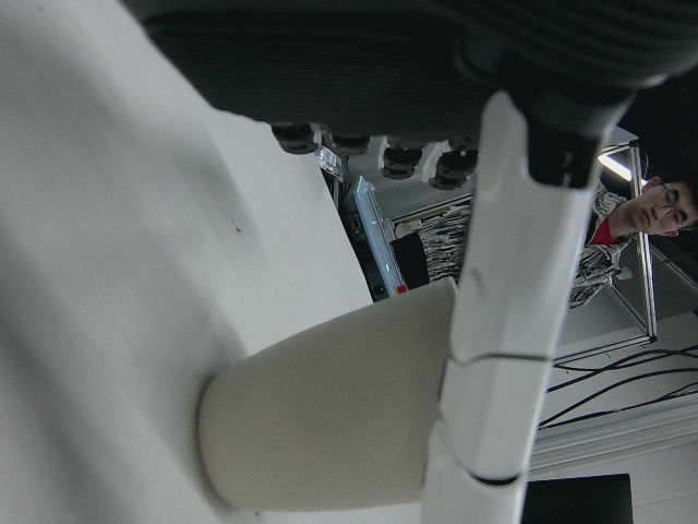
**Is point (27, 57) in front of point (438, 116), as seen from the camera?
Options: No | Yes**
No

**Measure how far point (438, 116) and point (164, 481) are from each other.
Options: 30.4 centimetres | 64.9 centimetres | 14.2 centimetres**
14.2 centimetres

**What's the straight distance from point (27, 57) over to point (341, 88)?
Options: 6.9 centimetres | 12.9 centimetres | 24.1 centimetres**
12.9 centimetres

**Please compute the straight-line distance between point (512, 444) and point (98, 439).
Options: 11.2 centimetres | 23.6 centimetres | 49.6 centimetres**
11.2 centimetres

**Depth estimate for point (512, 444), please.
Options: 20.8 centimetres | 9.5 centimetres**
9.5 centimetres

